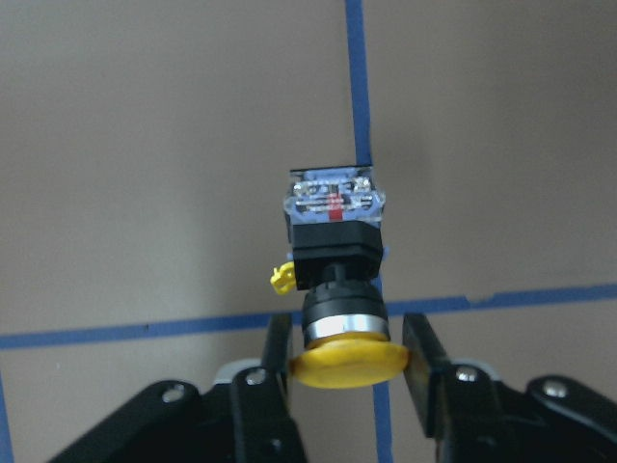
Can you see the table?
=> Yes
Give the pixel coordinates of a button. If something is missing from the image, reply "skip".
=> <335, 232>
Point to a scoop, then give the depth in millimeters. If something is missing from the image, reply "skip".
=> skip
